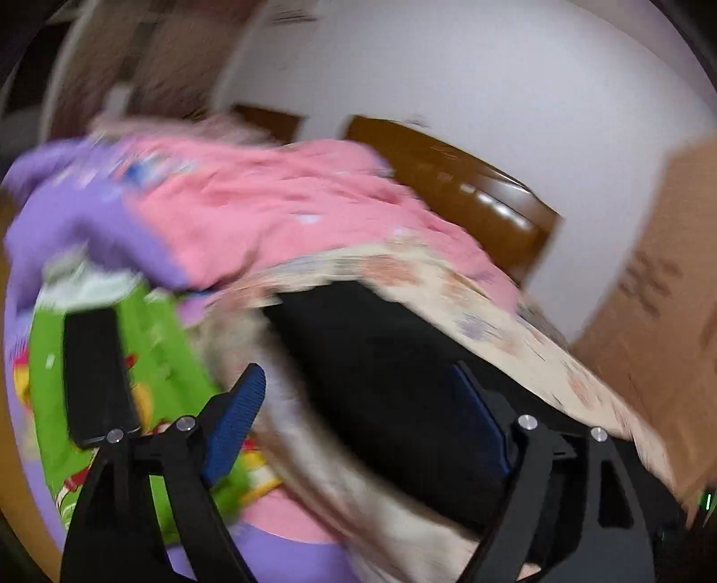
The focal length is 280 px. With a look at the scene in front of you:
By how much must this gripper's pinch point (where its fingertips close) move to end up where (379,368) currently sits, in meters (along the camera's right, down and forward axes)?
(0.015, 0.017, 0.063)

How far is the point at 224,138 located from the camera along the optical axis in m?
2.063

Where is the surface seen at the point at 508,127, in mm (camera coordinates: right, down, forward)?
(1042, -1184, 1462)

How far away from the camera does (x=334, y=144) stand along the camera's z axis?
60.11 inches

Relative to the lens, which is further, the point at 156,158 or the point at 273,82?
the point at 273,82

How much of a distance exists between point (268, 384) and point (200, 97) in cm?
394.0

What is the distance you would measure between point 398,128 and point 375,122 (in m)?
0.207

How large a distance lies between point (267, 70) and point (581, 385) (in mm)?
3747

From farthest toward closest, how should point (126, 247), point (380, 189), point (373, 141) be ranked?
point (373, 141), point (380, 189), point (126, 247)

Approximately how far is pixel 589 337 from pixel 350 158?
6.193 feet

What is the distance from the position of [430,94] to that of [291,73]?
1.612 m

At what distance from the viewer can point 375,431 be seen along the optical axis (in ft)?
0.544

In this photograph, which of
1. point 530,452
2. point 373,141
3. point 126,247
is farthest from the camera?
point 373,141

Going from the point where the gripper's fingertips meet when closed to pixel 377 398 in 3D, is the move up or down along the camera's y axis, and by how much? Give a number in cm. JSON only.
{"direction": "down", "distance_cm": 3.4}

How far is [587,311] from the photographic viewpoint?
4.792 feet

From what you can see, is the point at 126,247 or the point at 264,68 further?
the point at 264,68

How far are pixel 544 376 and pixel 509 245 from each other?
1394 millimetres

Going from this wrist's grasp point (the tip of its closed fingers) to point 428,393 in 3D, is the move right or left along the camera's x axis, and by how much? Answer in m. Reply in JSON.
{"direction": "right", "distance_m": 0.051}

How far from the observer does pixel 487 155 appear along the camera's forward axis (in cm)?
160.6

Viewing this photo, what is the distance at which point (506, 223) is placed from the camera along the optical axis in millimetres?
1548

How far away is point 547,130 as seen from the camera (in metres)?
1.320

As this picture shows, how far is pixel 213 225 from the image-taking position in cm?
41.2

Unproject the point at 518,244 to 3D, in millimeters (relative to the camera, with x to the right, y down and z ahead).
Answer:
(1005, -330, 1528)

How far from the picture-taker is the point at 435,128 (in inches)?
68.17

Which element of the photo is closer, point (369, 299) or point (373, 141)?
point (369, 299)

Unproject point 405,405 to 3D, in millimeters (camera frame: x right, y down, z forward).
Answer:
(32, 75, 180)

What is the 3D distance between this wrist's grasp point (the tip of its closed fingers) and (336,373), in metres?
0.058
